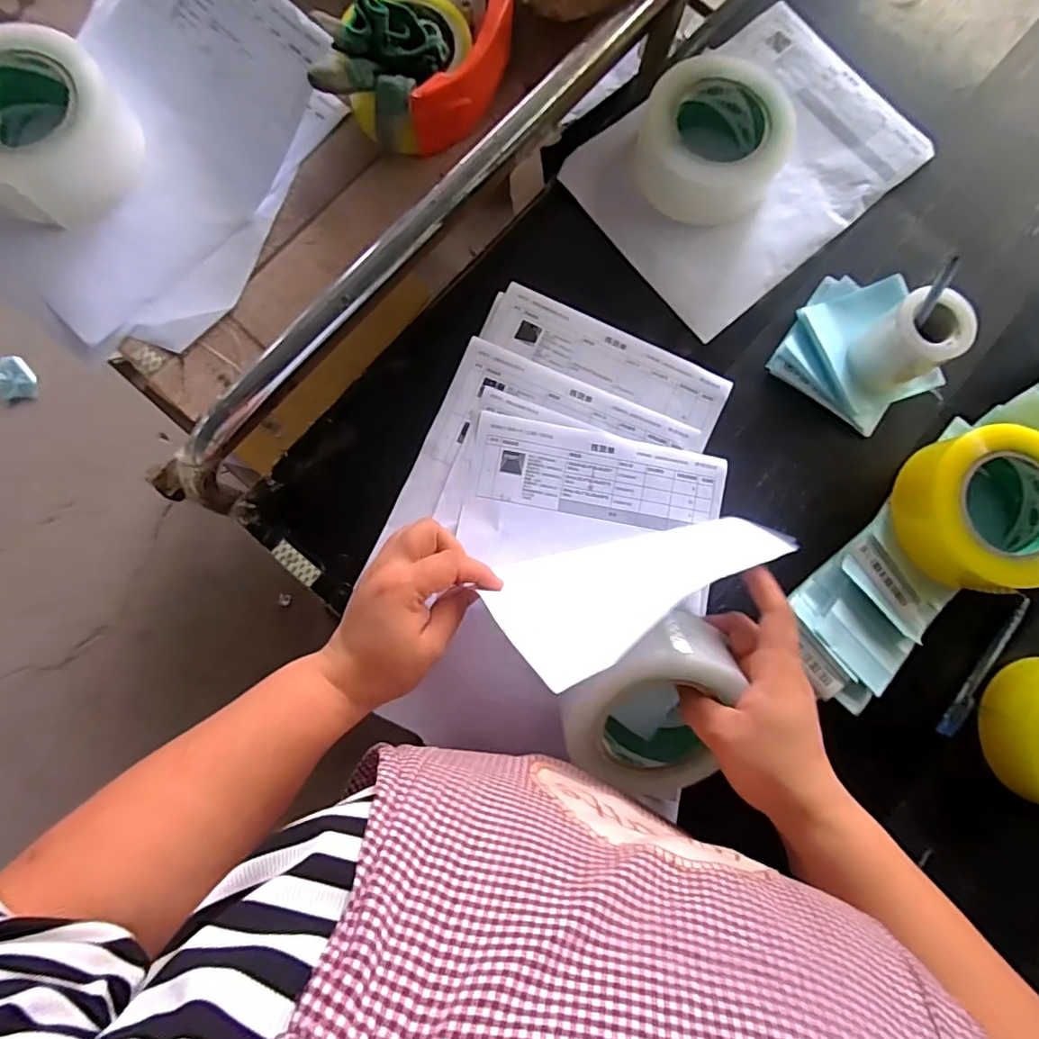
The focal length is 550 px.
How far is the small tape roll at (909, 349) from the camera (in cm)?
43.8
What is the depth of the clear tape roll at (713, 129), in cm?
47.2
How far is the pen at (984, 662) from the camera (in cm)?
43.8
